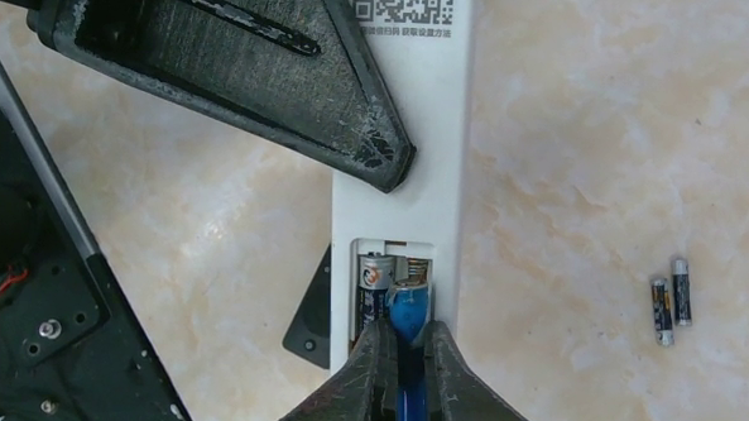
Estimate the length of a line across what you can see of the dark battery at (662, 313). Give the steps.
True size: about 4.3 cm
Edges: (658, 278), (666, 346)
Size in the image = sqrt((666 - 658)^2 + (346 - 278)^2) = 68 px
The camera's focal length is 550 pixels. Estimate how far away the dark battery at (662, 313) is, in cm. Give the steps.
Depth = focal length * true size / size in the image = 550 * 4.3 / 68 = 34.8 cm
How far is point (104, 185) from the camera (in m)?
0.40
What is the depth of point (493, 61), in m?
0.38
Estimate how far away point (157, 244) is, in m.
0.39
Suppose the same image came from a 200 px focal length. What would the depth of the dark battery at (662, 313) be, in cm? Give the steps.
Depth = focal length * true size / size in the image = 200 * 4.3 / 68 = 12.6 cm
